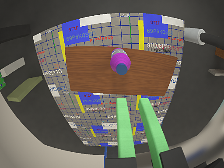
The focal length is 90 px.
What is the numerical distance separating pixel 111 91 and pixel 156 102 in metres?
0.297

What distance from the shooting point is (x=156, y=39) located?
1.123ft

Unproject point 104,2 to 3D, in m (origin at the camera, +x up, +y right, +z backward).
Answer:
(1.022, -0.090, -0.852)

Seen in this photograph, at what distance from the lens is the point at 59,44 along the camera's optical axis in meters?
0.355

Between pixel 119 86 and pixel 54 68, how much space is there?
0.352 metres

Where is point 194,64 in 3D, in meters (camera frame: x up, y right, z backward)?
(0.361, 1.529, -1.226)

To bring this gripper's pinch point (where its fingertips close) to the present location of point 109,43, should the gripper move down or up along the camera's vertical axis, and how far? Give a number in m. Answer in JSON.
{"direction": "up", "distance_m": 0.195}

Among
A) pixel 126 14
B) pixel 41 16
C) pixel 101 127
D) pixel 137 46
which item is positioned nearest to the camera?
pixel 126 14

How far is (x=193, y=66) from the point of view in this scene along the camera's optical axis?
1.244 meters

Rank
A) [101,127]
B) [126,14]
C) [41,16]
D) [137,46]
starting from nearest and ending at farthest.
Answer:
[126,14] → [137,46] → [101,127] → [41,16]

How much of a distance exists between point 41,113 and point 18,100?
142.3 centimetres

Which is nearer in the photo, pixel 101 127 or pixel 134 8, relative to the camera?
pixel 101 127

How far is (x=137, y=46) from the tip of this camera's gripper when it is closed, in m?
0.311

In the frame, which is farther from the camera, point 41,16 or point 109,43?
point 41,16

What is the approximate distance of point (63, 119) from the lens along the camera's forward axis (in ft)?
6.587

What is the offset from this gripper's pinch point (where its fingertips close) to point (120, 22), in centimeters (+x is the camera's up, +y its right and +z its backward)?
(27.2, 0.5, -18.4)

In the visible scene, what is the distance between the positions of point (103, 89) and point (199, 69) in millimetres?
1974

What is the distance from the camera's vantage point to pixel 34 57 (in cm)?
119.7

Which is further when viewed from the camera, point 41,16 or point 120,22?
point 41,16

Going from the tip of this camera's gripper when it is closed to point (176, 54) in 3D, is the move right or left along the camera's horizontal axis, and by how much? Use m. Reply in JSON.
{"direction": "right", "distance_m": 0.291}

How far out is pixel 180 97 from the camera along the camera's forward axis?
5.295ft

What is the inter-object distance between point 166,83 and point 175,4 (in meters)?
1.331

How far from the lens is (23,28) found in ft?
2.557

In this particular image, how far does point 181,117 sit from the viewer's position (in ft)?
6.605

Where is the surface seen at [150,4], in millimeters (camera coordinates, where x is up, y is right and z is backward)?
(1039, 501, -834)

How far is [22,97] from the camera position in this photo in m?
0.923

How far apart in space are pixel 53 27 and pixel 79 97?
0.397 metres
